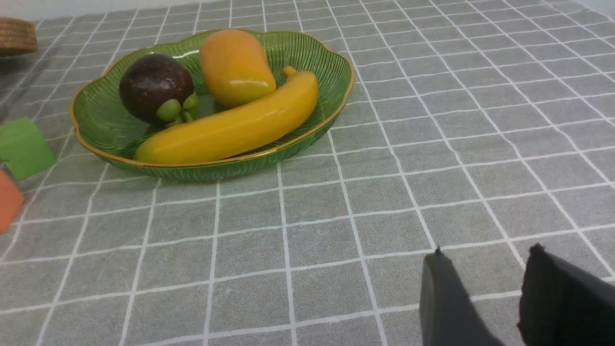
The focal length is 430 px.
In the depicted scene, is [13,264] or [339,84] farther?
[339,84]

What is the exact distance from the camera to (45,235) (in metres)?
0.315

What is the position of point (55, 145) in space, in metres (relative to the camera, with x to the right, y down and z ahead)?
(-0.240, -0.032, 0.402)

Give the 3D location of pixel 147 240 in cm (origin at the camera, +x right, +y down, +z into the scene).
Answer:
(-11.8, 4.2, 30.4)

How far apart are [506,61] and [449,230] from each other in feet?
0.885

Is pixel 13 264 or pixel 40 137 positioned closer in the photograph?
pixel 13 264

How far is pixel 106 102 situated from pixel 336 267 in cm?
27.9

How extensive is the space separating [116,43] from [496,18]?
19.61 inches

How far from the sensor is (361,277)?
27.0 centimetres

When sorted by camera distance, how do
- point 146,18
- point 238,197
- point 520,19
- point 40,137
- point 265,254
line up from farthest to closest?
1. point 146,18
2. point 520,19
3. point 40,137
4. point 238,197
5. point 265,254

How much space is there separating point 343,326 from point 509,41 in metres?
0.420

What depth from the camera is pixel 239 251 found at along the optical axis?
29.2 centimetres

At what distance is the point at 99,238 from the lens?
0.309 metres

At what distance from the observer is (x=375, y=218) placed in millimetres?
307

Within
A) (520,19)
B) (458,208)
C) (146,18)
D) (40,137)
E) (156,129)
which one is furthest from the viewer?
(146,18)

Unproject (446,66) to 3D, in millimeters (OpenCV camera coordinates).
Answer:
(141, -125, 476)

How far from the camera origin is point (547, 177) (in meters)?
0.330

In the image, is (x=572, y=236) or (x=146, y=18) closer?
(x=572, y=236)

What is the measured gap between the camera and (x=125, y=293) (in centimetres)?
27.1

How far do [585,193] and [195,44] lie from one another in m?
0.392

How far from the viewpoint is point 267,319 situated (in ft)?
0.824

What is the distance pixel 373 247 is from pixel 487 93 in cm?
22.9

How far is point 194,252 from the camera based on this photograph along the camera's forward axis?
29.3cm
